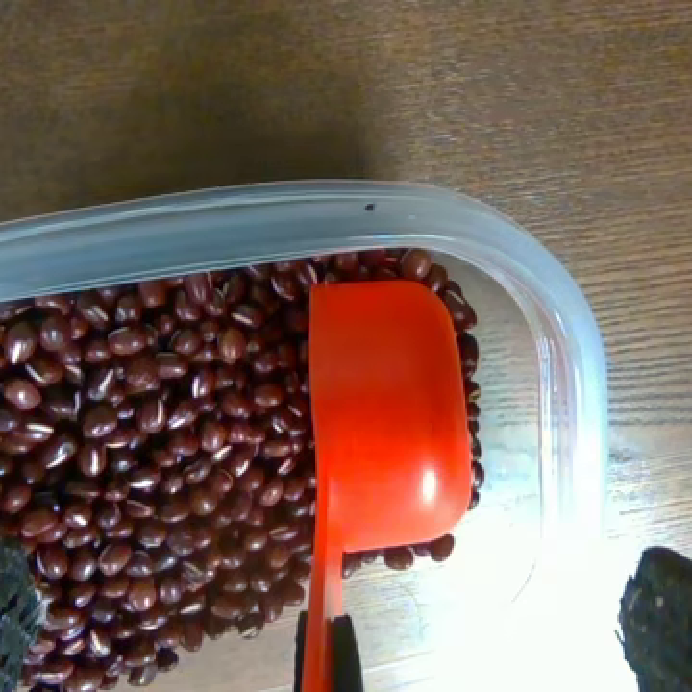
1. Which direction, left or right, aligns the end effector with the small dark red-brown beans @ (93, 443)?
left
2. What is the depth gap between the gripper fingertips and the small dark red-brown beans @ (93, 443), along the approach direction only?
3.7 centimetres
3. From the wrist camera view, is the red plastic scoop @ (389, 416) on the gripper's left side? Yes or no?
no
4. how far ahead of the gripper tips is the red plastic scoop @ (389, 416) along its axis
3.5 centimetres
